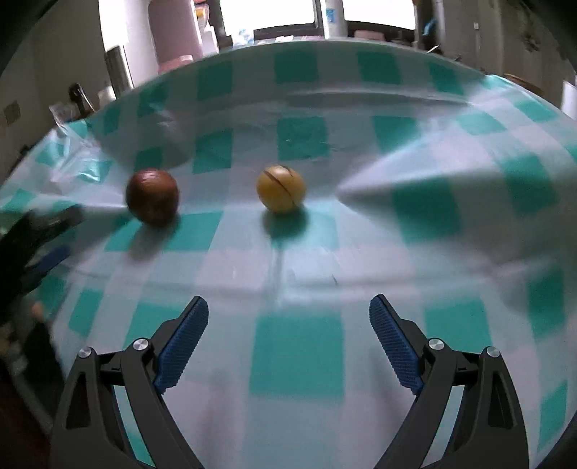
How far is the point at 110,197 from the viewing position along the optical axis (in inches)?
9.12

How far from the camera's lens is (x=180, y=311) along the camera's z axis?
0.146 m

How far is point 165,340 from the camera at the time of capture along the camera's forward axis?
69mm

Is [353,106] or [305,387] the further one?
[353,106]

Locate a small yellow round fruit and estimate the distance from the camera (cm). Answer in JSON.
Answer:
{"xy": [280, 188], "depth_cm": 18.1}

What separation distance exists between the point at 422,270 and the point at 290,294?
101 millimetres

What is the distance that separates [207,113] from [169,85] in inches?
3.80

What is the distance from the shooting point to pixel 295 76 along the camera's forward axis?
22.0 cm

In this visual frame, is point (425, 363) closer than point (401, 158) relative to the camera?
Yes

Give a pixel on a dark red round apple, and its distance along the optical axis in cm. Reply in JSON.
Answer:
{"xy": [152, 197], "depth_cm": 18.1}

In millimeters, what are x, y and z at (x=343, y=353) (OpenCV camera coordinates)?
(32, 68, 116)

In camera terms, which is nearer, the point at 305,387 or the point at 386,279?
the point at 305,387

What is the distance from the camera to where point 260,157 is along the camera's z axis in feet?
0.771

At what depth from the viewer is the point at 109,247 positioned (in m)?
0.209

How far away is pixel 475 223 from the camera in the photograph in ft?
0.460

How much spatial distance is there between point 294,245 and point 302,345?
8.1 centimetres

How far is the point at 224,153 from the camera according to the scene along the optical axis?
241 millimetres

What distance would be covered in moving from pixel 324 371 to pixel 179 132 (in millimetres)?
305

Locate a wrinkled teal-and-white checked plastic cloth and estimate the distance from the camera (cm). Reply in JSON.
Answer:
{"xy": [296, 346], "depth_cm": 12.3}

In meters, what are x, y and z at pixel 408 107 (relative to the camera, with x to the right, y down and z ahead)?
(0.149, -0.165, 0.213)
